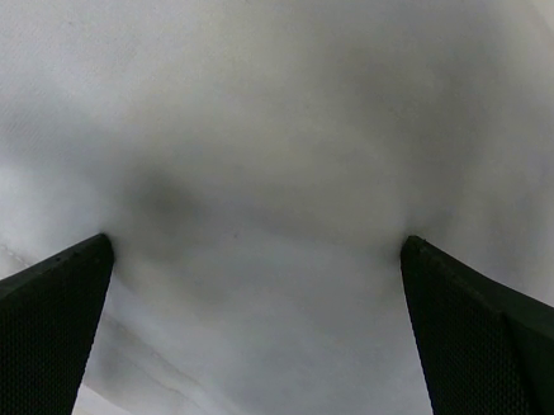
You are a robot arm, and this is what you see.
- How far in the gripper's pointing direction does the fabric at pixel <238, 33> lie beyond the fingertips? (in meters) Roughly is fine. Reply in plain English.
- The fabric at pixel <238, 33> is 0.02 metres ahead.
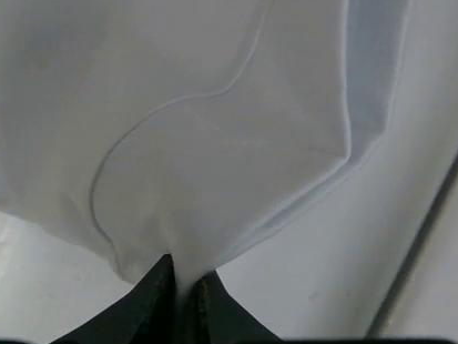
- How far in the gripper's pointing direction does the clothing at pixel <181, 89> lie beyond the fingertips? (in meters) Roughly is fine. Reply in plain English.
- The clothing at pixel <181, 89> is 0.18 metres ahead.
